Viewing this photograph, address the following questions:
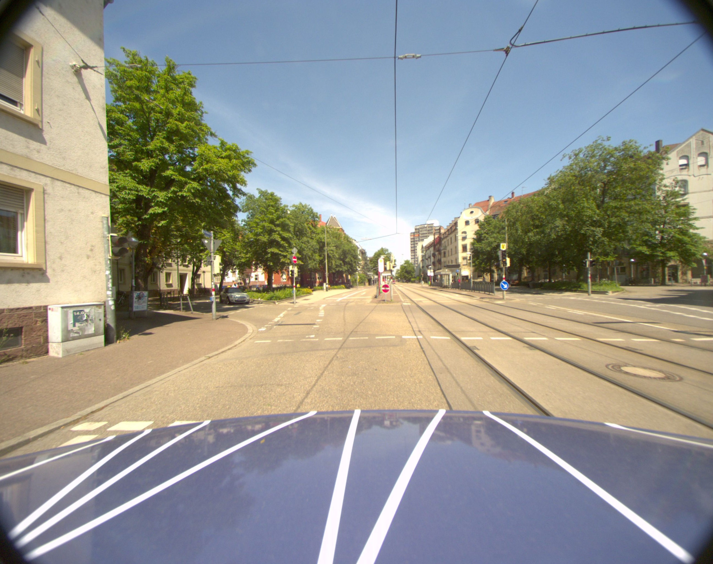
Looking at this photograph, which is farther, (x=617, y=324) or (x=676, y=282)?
(x=676, y=282)

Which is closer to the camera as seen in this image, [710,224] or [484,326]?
[484,326]

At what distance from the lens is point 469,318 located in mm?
10515

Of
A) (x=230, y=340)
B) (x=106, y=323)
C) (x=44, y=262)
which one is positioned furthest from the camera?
(x=230, y=340)

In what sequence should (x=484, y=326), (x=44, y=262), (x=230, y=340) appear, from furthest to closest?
1. (x=484, y=326)
2. (x=230, y=340)
3. (x=44, y=262)

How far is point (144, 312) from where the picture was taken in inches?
457

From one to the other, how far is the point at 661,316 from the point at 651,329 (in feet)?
13.9

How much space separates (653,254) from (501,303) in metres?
31.8

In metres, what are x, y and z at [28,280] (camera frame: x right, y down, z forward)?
(-6.75, -0.10, 5.13)

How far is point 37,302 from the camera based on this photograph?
5274 millimetres

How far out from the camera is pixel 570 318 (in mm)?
9813

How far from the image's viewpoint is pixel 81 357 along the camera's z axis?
565cm

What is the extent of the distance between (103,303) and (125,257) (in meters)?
1.26

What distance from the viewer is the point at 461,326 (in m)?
8.91

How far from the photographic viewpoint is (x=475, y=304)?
16027mm

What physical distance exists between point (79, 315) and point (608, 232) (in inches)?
1297

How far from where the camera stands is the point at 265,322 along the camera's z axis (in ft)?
38.4

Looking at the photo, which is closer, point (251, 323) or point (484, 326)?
point (484, 326)

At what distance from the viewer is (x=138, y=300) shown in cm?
1126

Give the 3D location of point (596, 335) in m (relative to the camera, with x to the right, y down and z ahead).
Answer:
(6.74, 1.41, 7.08)

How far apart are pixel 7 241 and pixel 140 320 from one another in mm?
7606

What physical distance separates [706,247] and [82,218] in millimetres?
60375

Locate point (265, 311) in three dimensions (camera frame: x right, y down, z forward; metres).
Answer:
(-5.71, 1.66, 15.53)
